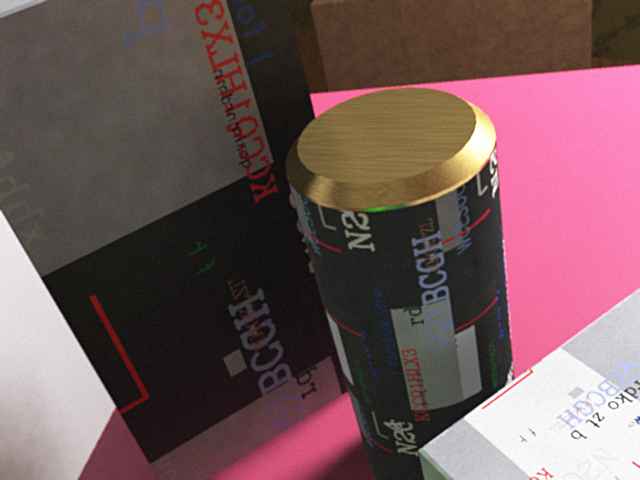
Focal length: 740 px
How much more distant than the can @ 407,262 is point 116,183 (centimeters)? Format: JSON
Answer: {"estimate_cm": 2.9}
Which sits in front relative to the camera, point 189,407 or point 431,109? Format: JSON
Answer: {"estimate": "point 431,109"}
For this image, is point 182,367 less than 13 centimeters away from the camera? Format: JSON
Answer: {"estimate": false}
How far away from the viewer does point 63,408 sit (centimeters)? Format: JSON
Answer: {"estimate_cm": 73.4}
